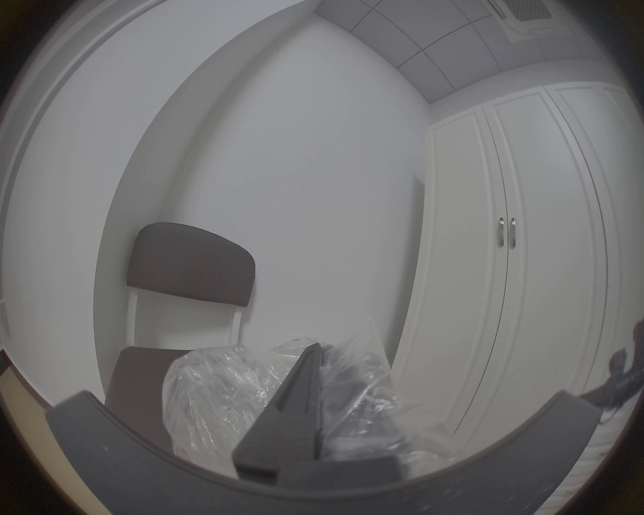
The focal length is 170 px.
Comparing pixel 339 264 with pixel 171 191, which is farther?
pixel 339 264

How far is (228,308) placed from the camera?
0.56m

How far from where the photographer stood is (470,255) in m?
0.55

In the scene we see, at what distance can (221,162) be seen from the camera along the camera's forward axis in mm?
538

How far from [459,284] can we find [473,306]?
102 mm

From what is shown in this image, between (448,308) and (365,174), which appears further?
(365,174)

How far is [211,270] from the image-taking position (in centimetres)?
46.5

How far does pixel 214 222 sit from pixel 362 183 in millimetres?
717

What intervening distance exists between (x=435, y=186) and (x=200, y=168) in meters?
1.05

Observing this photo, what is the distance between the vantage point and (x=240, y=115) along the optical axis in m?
0.55

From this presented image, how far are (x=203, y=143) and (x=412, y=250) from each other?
49.73 inches

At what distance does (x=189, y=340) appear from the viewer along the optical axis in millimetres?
488

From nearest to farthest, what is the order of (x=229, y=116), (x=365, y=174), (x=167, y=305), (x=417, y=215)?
(x=167, y=305) < (x=229, y=116) < (x=365, y=174) < (x=417, y=215)

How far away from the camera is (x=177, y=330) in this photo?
0.47 meters

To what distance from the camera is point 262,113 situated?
59.3cm

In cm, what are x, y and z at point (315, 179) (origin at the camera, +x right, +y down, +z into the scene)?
(-2.9, -34.7, 72.6)

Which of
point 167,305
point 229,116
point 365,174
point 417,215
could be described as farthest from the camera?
point 417,215

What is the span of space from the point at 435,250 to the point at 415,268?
445 mm

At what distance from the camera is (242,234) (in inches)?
23.24

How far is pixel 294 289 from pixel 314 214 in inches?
12.80

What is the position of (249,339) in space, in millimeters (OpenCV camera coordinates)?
(-285, 317, 610)

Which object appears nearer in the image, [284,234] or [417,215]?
[284,234]

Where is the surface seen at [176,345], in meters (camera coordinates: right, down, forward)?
(-0.518, 0.311, 0.462)
